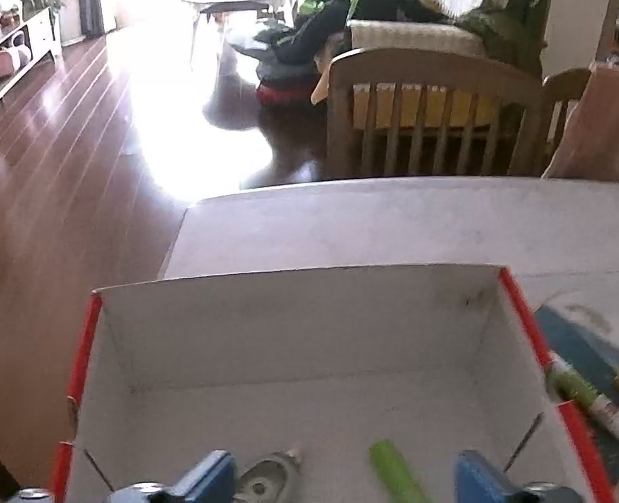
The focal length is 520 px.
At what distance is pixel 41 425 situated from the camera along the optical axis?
119.5 cm

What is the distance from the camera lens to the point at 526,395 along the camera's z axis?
307 mm

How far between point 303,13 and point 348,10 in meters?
0.294

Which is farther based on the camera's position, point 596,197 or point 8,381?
point 8,381

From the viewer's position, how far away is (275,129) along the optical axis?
7.896ft

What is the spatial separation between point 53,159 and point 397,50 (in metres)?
1.937

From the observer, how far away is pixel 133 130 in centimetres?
250.3

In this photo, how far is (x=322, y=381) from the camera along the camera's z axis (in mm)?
398

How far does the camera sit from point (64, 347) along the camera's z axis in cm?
140.8

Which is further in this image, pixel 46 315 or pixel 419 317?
pixel 46 315

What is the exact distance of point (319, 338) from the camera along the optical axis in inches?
14.90

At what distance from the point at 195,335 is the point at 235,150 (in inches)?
77.88

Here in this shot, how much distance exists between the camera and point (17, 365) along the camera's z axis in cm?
134.6

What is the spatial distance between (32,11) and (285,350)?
4162 mm

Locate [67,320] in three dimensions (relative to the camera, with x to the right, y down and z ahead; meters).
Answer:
(-0.755, 0.186, 1.497)

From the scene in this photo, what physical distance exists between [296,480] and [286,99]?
7.476 feet

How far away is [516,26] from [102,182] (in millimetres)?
1792

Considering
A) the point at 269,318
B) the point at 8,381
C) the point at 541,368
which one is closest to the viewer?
the point at 541,368

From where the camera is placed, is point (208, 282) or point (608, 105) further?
point (608, 105)

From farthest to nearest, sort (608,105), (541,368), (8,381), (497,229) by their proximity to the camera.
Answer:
(8,381) > (608,105) > (497,229) > (541,368)

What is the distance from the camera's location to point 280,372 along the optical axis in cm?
39.4

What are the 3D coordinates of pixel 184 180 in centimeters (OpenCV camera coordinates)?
(-51.3, -30.3, 210.4)

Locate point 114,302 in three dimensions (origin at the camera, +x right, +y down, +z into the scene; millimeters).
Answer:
(-134, 31, 341)
